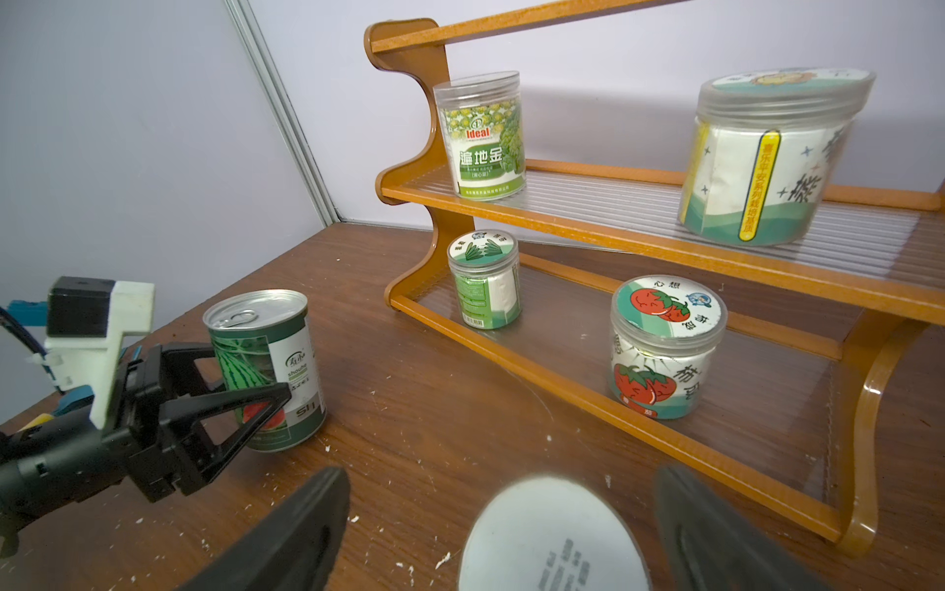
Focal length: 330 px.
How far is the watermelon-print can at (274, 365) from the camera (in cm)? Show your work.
Physical span ≈ 14.1 cm
Edge pixels: (249, 293), (301, 442)
Span in the image = √((301 − 249)² + (442 − 293)²) = 158 px
Depth = focal length × physical span ÷ span in the image = 330 × 14.1 ÷ 158 = 29.4 cm
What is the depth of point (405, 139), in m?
0.63
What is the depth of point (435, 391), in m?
0.37
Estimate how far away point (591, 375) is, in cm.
34.6
